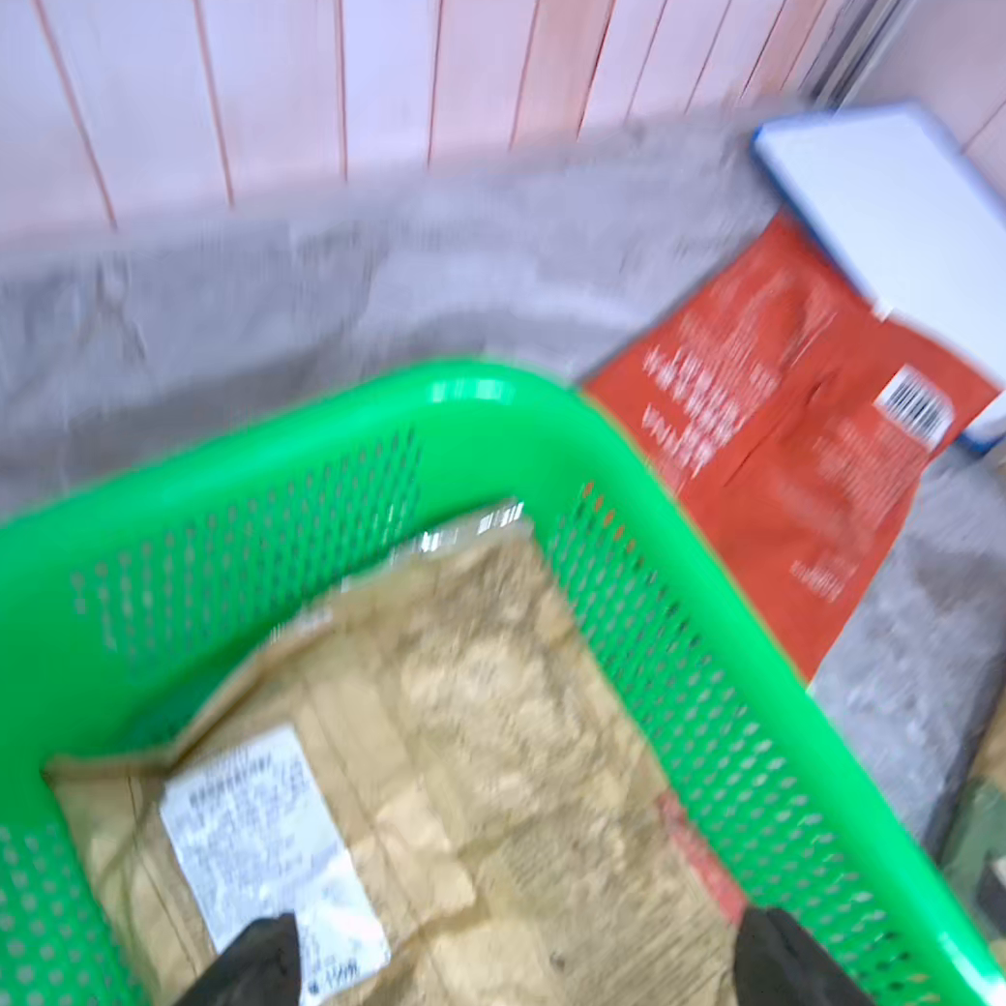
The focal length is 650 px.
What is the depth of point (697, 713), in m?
0.257
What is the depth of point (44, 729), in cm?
22.2
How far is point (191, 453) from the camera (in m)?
0.209
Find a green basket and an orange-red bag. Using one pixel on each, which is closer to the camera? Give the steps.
Green basket: at (73, 631), depth ≈ 21.2 cm
Orange-red bag: at (788, 404), depth ≈ 41.0 cm
Compare the depths: 21.2 < 41.0
Closer to the camera: green basket
